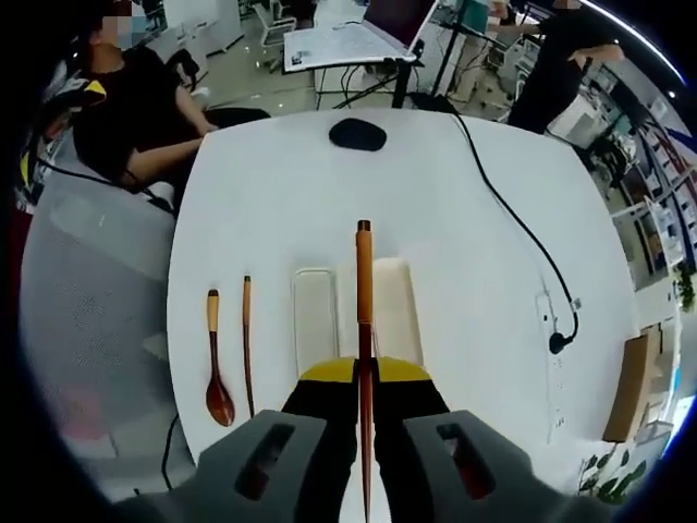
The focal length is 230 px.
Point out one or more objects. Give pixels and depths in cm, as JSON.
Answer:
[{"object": "cutlery case", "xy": [315, 317], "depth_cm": 26.5}, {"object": "brown wooden spoon", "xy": [216, 365], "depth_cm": 22.5}, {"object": "white tabletop", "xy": [480, 360], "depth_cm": 25.7}]

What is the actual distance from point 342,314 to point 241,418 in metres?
0.20

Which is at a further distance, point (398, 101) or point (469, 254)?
point (398, 101)

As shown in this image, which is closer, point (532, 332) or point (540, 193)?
point (532, 332)

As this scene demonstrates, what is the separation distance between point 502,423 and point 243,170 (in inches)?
22.90

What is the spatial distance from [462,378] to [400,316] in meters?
0.12

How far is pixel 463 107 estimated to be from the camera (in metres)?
1.79

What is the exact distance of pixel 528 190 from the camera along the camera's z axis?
0.39 meters

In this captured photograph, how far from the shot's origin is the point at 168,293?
25.4 cm

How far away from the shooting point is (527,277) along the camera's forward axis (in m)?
0.31

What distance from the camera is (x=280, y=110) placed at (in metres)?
1.58

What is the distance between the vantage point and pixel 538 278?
1.014ft

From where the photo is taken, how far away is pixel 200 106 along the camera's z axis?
0.62 m

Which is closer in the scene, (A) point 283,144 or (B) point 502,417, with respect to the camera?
(B) point 502,417

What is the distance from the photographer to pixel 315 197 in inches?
12.95

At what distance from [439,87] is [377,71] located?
26.54 inches

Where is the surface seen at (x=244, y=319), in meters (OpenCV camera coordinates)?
(-0.144, 0.082, 0.253)

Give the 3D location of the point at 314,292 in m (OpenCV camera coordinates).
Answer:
(-0.056, 0.047, 0.277)
